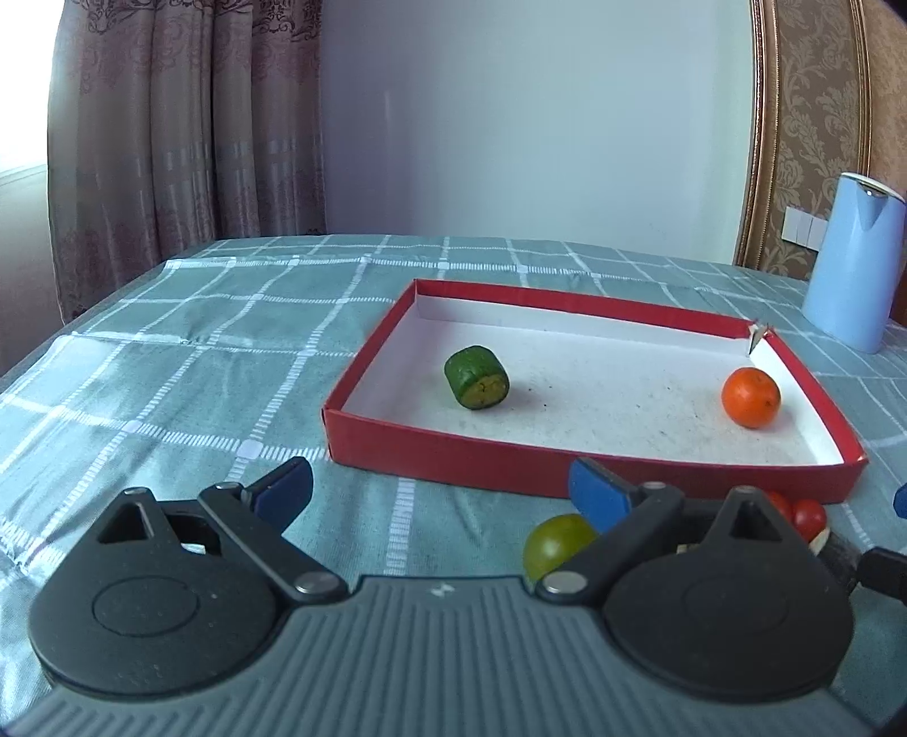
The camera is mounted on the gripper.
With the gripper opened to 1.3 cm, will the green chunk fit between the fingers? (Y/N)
N
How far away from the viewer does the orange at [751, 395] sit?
about 22.1 cm
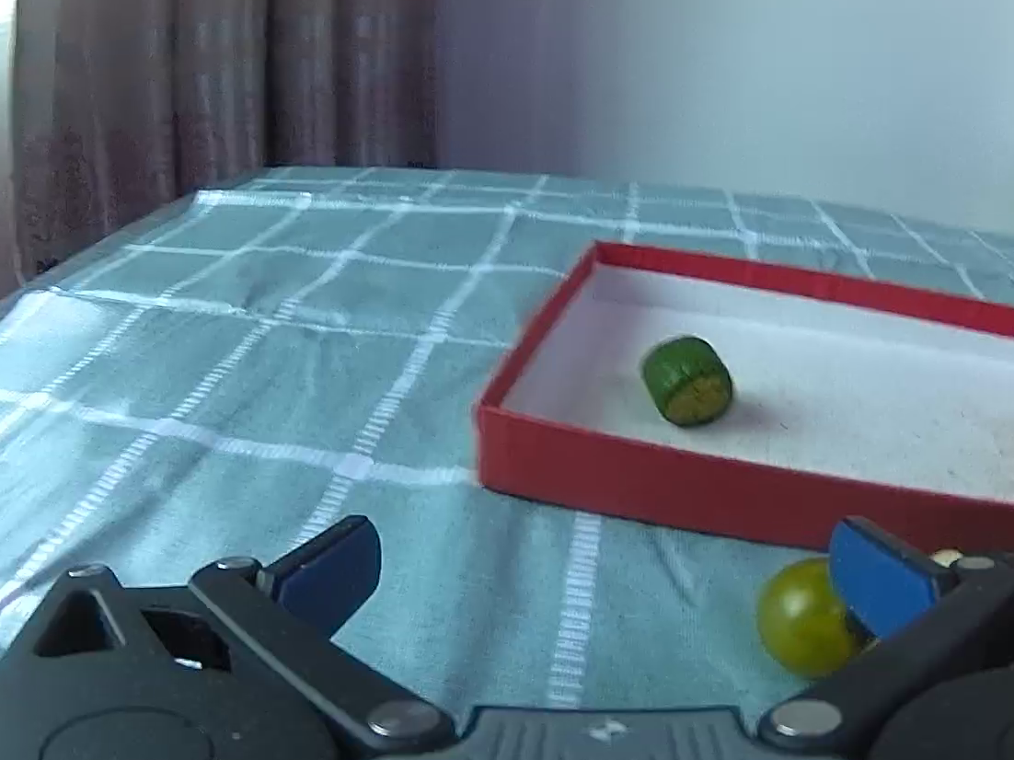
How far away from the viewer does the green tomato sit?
about 16.1 cm
